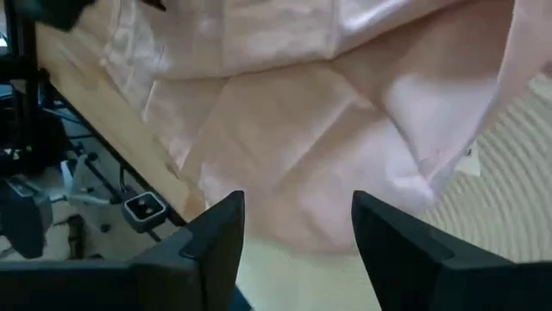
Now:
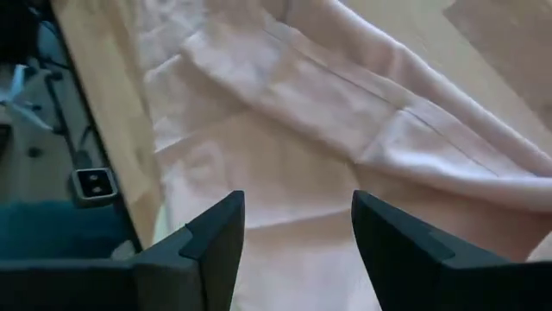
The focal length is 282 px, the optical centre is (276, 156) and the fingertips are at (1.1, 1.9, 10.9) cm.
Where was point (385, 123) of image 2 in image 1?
[334, 5]
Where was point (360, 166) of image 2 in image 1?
[335, 59]
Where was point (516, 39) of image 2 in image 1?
out of view
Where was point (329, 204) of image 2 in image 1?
[331, 110]
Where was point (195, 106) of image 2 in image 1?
[190, 111]
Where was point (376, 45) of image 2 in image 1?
out of view
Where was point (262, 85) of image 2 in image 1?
[221, 51]
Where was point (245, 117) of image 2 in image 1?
[229, 88]
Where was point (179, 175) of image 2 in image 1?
[208, 175]
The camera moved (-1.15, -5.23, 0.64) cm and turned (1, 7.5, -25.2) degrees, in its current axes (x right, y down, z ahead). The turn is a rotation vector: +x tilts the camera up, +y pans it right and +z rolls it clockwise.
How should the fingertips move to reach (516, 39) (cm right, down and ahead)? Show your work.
Match in image 1: out of view, so can't triangulate
Depth by eye ≈ 18.3 cm
Right of the camera ≈ 15.8 cm
Down from the camera ≈ -7.7 cm
From the fingertips = (right, down, depth) − fingertips = (15.8, -7.7, 18.3) − (1.1, 1.9, 10.9) = (14.7, -9.6, 7.4) cm
Between the fingers? no
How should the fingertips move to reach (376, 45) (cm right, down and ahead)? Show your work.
Match in image 1: out of view, so can't triangulate
Depth by eye ≈ 22.5 cm
Right of the camera = (x − centre x) × depth ÷ focal length = (376 − 276) × 22.5 ÷ 282 = 8.0 cm
Down from the camera = (y − centre y) × depth ÷ focal length = (45 − 156) × 22.5 ÷ 282 = -8.9 cm
From the fingertips = (right, down, depth) − fingertips = (8.0, -8.9, 22.5) − (1.1, 1.9, 10.9) = (6.9, -10.8, 11.6) cm
Between the fingers? no
